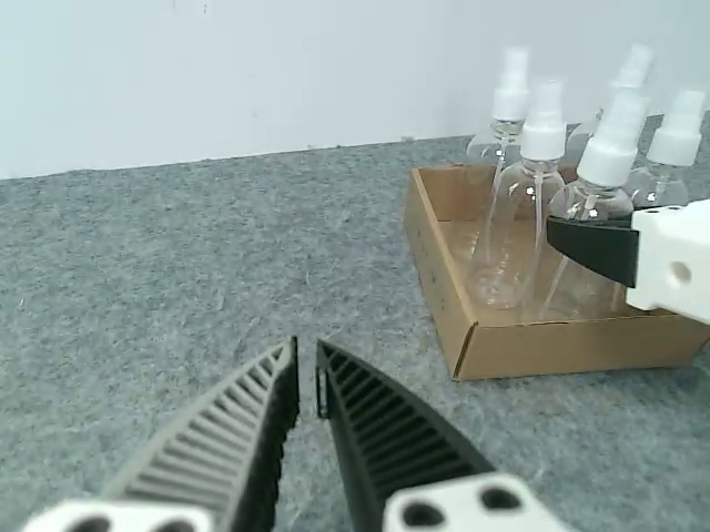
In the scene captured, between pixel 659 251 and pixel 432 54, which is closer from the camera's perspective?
pixel 659 251

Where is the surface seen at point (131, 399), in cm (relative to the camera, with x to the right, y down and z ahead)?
(-13.8, 8.1, 31.3)

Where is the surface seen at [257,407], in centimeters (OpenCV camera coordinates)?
(-2.0, 2.8, 10.3)

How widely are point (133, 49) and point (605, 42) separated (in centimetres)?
50.9

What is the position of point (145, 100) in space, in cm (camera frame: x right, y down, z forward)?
(-21.8, -17.8, 52.7)

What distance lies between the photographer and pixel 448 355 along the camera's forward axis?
319mm

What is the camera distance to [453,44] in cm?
55.0

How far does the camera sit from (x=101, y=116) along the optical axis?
1.723 feet

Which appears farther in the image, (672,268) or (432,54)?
(432,54)

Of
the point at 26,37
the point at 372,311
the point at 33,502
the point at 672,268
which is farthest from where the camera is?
the point at 26,37

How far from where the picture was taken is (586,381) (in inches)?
12.31

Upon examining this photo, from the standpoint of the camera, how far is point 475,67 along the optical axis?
56.9cm

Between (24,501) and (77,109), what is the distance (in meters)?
0.400

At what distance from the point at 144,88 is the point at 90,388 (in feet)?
1.101

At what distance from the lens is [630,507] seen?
25.9 centimetres

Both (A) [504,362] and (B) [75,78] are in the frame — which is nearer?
(A) [504,362]

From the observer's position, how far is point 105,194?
18.78 inches

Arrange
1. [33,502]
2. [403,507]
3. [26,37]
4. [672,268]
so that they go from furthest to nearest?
[26,37] > [33,502] > [672,268] > [403,507]

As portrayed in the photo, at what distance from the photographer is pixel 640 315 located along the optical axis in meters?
0.285

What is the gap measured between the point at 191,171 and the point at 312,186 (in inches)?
4.93

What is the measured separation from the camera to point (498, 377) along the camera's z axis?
0.313 meters

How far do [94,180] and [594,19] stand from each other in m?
0.554
